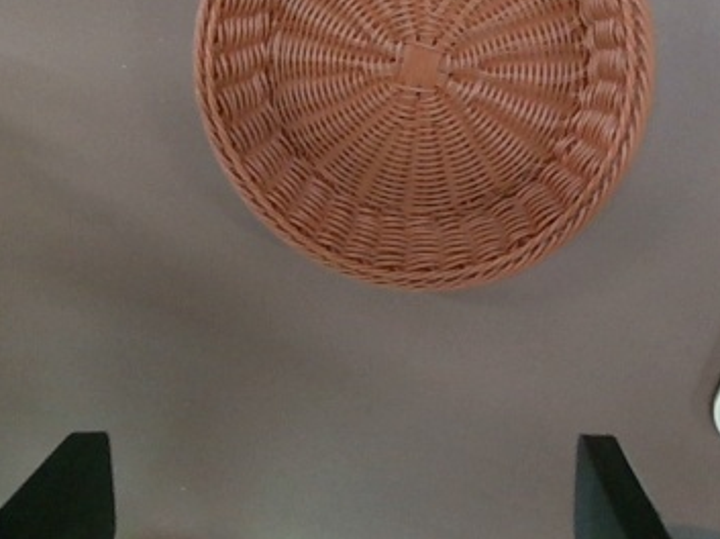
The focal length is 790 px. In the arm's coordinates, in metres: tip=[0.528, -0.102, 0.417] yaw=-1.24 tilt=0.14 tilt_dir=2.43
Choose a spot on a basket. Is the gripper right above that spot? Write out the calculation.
Basket: pixel (425, 80)
Where the gripper would land: (456, 133)
Offset right in the picture ≈ -0.021 m
Offset up in the picture ≈ 0.037 m
Picture right, in the arm's axes = (cos(yaw), sin(yaw)) = (cos(-1.24), sin(-1.24)) = (0.325, -0.946)
Picture up, in the arm's axes = (-sin(yaw), cos(yaw)) = (0.946, 0.325)
Move = offset right × picture right + offset up × picture up = -0.021 × (0.325, -0.946) + 0.037 × (0.946, 0.325) = (0.028, 0.032) m
New position = tip + move = (0.528, -0.102) + (0.028, 0.032) = (0.556, -0.070) m
Length of the move = √(0.028² + 0.032²) = 0.043 m
Lined up (within 0.02 m)? 0.043 ≥ 0.02, so no
